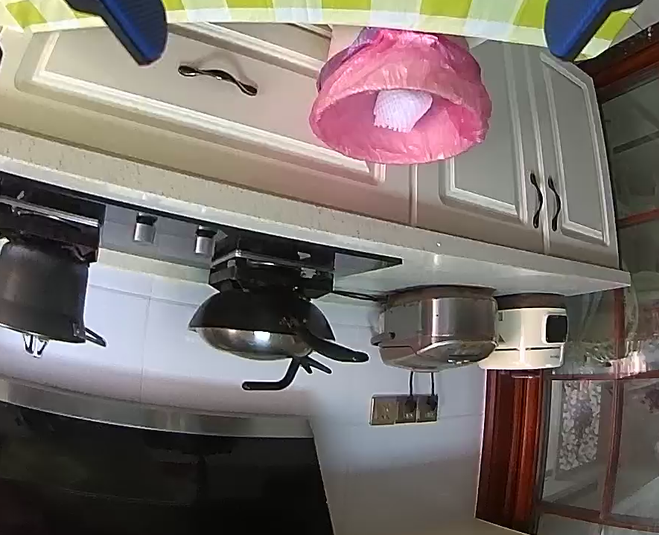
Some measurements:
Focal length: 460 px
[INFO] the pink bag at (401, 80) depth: 0.50m
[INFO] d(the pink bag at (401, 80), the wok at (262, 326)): 0.50m
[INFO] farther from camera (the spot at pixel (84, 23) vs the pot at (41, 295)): the pot at (41, 295)
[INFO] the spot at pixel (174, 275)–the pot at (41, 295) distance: 0.47m
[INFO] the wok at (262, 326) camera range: 0.82m
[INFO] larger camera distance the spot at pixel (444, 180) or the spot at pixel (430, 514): the spot at pixel (430, 514)
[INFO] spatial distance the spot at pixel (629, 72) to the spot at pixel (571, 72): 0.30m
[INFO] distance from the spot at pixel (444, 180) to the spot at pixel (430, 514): 1.20m
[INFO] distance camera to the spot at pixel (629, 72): 1.22m
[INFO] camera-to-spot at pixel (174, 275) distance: 1.14m
